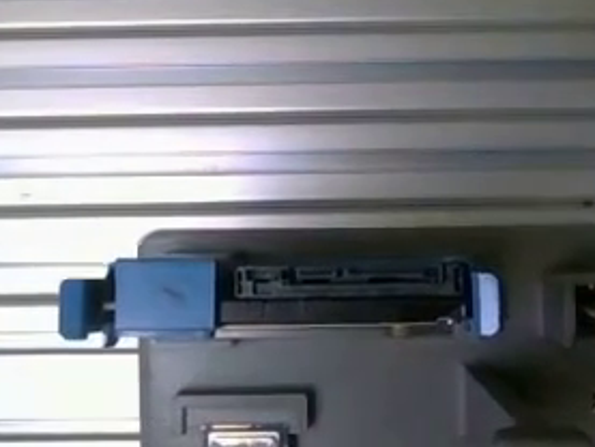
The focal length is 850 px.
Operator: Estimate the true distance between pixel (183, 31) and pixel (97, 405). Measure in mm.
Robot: 172 millimeters
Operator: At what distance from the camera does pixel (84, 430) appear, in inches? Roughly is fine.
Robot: 15 inches
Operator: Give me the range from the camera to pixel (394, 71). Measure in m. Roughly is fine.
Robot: 0.38 meters
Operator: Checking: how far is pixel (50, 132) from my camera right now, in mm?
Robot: 388 millimeters
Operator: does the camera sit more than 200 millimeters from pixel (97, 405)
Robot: yep
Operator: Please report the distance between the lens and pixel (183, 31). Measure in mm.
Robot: 385 millimeters
